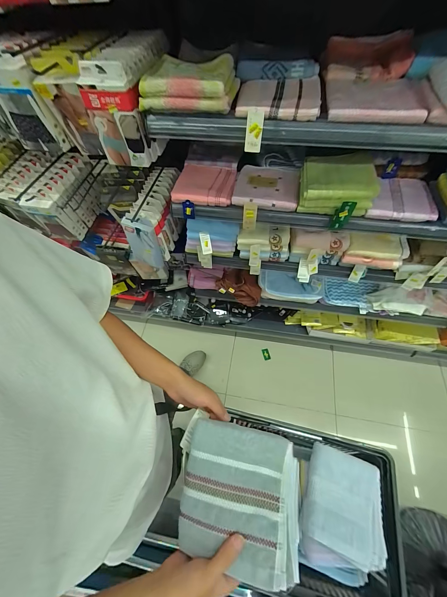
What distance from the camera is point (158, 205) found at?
0.843 m

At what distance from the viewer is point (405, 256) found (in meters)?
0.793

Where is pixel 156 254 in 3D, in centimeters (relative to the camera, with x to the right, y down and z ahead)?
(-25.2, -16.4, 88.5)

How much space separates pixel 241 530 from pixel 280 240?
2.443ft

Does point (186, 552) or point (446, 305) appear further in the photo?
point (446, 305)

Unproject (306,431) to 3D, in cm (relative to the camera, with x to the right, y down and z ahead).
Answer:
(22.6, 36.4, 64.6)

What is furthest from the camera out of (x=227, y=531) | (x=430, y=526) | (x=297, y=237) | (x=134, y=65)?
(x=430, y=526)

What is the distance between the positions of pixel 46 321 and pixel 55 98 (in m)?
0.618

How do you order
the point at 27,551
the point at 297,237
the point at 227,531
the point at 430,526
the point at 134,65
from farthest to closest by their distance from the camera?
the point at 430,526, the point at 297,237, the point at 134,65, the point at 227,531, the point at 27,551

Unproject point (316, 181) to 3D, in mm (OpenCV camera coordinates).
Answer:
(262, -329, 664)

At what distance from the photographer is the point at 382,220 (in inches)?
27.24

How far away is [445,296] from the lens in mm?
1084

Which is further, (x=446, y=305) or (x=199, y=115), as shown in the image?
(x=446, y=305)

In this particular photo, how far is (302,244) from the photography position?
2.757ft

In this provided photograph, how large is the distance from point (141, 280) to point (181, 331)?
0.428m

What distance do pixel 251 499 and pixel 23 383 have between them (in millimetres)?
347

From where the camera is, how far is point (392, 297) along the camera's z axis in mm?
1063

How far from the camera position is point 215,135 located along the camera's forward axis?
21.29 inches

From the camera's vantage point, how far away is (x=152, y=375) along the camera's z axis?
0.437 m

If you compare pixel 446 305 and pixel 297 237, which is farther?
pixel 446 305

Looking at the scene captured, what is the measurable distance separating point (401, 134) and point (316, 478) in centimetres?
78.6

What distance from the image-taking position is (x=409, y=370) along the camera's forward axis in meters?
1.466

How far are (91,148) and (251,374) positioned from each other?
134.5cm
